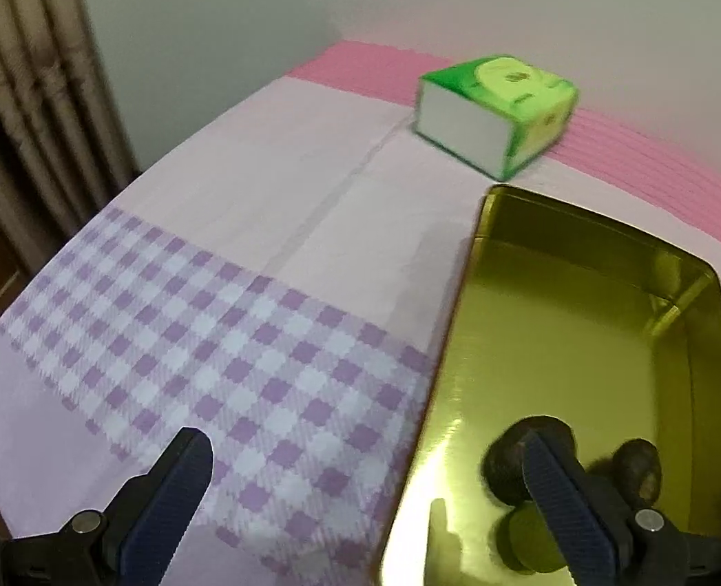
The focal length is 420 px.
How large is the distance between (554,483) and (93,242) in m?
0.326

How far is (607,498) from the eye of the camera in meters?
0.072

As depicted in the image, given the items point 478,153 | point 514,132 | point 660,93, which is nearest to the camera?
point 514,132

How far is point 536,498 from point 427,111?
31.6 cm

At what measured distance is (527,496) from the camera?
166 mm

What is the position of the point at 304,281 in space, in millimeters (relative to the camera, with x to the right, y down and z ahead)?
(-34, -7, 255)

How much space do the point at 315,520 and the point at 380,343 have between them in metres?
0.099

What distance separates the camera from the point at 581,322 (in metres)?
0.239

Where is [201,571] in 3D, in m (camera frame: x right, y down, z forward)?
(-0.074, 0.126, 0.154)

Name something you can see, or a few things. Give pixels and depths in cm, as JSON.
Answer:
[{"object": "shiny gold tin tray", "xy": [578, 289], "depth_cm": 25.4}, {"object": "green tissue pack", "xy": [498, 120], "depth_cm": 28.9}]

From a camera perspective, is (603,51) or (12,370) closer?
(12,370)

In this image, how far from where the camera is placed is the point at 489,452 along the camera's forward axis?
0.191 m

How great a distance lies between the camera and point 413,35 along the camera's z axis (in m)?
0.466

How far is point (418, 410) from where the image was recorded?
20.7 centimetres

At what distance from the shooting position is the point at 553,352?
0.744ft

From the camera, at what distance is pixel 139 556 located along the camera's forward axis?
6.3 centimetres

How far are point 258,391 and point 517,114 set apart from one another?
0.259 meters

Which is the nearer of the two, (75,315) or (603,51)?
(75,315)
